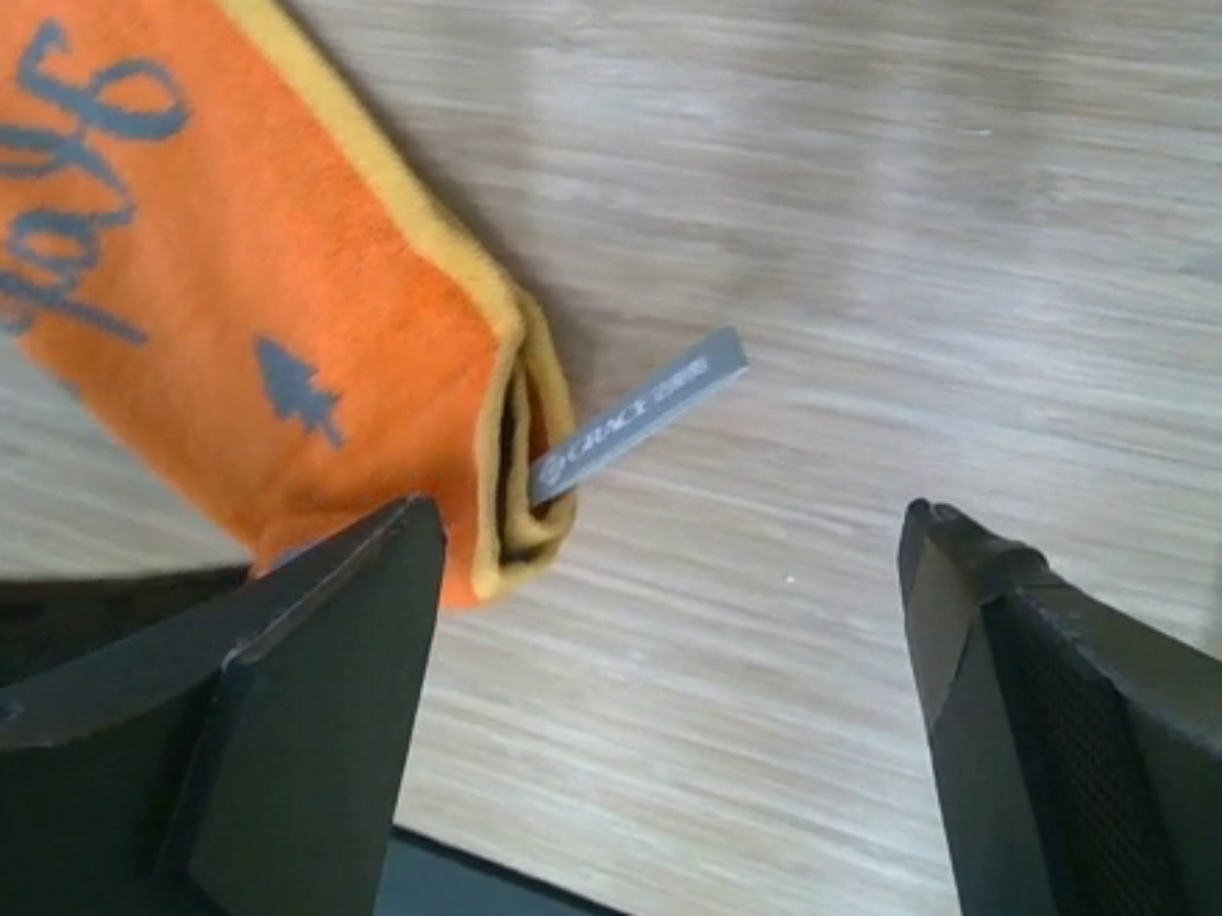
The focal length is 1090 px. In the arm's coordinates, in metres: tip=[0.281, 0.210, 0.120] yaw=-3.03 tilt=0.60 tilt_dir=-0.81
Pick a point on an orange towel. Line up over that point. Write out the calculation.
Orange towel: pixel (98, 123)
Spot straight below the gripper: (856, 296)
Gap right in the picture ≈ -0.199 m
Gap up in the picture ≈ 0.025 m
Picture right, in the arm's axes = (cos(yaw), sin(yaw)) = (cos(-3.03), sin(-3.03)) = (-0.994, -0.111)
Picture up, in the arm's axes = (-sin(yaw), cos(yaw)) = (0.111, -0.994)
Move = gap right × picture right + gap up × picture up = -0.199 × (-0.994, -0.111) + 0.025 × (0.111, -0.994) = (0.201, -0.003) m
Target = tip + move = (0.281, 0.210) + (0.201, -0.003) = (0.482, 0.207) m
Distance to move = √(0.201² + (-0.003)²) = 0.201 m
Already lined up (within 0.02 m)? 0.201 ≥ 0.02, so no
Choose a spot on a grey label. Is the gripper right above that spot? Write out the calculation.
Grey label: pixel (711, 363)
Spot straight below the gripper: (856, 296)
Gap right in the picture ≈ -0.027 m
Gap up in the picture ≈ -0.014 m
Picture right, in the arm's axes = (cos(yaw), sin(yaw)) = (cos(-3.03), sin(-3.03)) = (-0.994, -0.111)
Picture up, in the arm's axes = (-sin(yaw), cos(yaw)) = (0.111, -0.994)
Move = gap right × picture right + gap up × picture up = -0.027 × (-0.994, -0.111) + (-0.014) × (0.111, -0.994) = (0.025, 0.017) m
Target = tip + move = (0.281, 0.210) + (0.025, 0.017) = (0.306, 0.227) m
Distance to move = √(0.025² + 0.017²) = 0.030 m
Lined up (within 0.02 m)? 0.030 ≥ 0.02, so no
